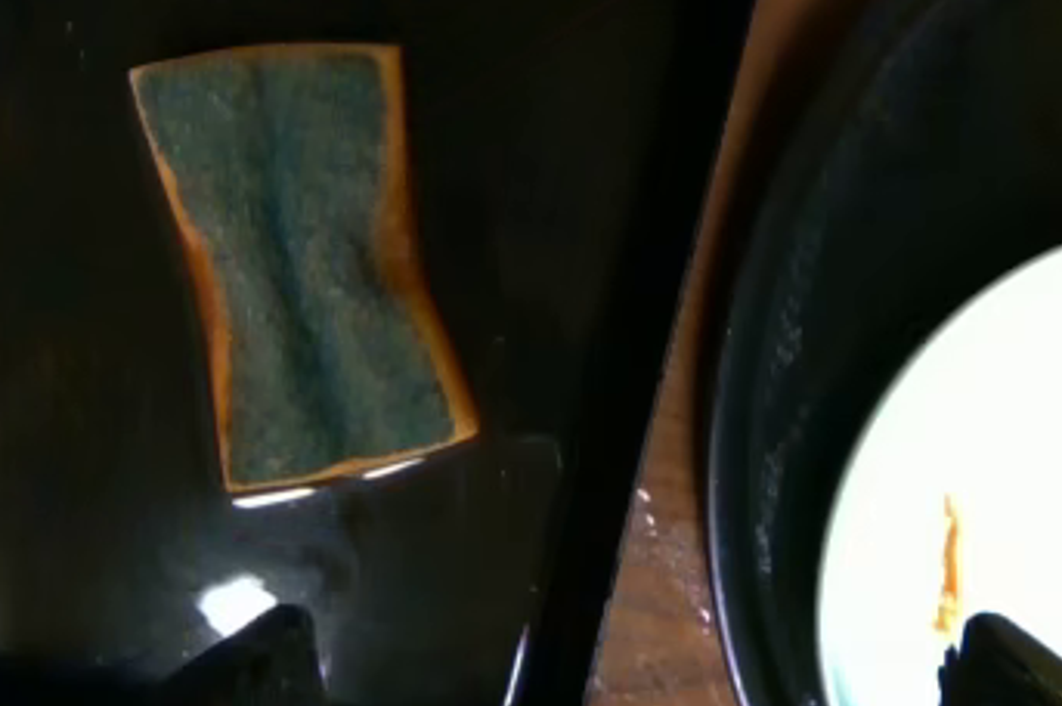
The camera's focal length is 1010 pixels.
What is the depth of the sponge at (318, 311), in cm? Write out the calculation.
True size: about 8.9 cm
Endpoints: (260, 47), (355, 473)
Size in the image = sqrt((355 - 260)^2 + (473 - 47)^2) = 436 px
Depth = focal length * true size / size in the image = 1010 * 8.9 / 436 = 20.6 cm
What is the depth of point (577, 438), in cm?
24.6
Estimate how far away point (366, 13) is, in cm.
22.8
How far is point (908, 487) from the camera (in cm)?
26.4
